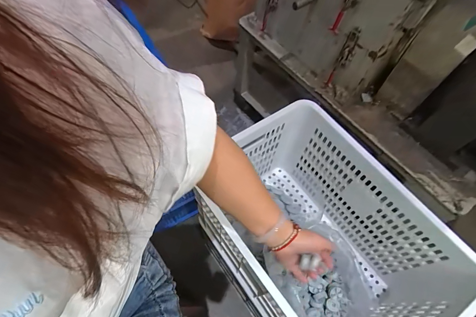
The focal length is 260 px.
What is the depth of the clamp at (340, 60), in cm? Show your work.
Endpoints: (357, 27), (328, 86)
Physical span ≈ 19.6 cm
Span in the image = √((357 - 328)² + (86 - 27)²) = 66 px
Depth = focal length · physical span / span in the image = 260 · 19.6 / 66 = 77.2 cm
